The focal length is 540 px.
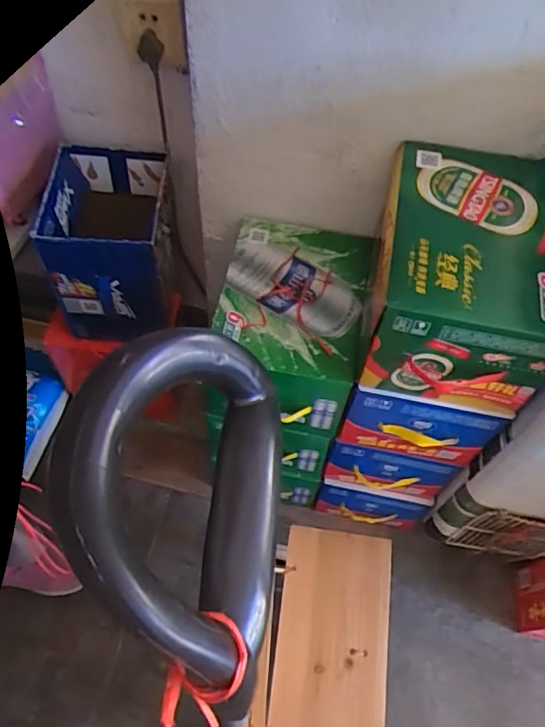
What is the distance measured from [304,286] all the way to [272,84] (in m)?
0.28

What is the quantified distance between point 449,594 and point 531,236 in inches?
30.52

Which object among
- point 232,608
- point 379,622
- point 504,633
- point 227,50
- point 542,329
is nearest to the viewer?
point 232,608

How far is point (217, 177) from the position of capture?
0.84m

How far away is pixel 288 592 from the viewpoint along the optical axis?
0.90 metres

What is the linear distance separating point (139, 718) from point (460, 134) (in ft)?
3.51

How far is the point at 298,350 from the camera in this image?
2.419ft

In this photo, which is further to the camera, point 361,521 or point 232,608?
point 361,521

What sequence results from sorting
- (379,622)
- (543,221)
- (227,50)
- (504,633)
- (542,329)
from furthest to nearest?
(504,633) → (379,622) → (227,50) → (543,221) → (542,329)

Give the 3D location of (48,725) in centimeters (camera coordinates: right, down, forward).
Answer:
(-38.8, 62.7, 93.0)

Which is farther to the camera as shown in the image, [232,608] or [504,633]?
[504,633]

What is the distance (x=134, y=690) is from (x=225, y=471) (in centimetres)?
86.9

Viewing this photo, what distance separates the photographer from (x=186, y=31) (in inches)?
26.93

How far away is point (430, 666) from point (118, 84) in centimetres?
117.7

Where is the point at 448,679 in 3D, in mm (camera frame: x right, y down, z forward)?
(332, 597, 1016)

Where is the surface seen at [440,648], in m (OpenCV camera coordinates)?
(0.327, 0.553, 1.042)

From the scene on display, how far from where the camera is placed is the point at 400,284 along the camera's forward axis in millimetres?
588

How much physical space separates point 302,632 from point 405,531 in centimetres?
35.6

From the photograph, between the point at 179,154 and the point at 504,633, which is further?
the point at 504,633

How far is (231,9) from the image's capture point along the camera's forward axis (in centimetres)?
65.2

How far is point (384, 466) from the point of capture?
35.61 inches

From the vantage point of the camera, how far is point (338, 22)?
0.66 meters

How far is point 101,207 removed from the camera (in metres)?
0.98
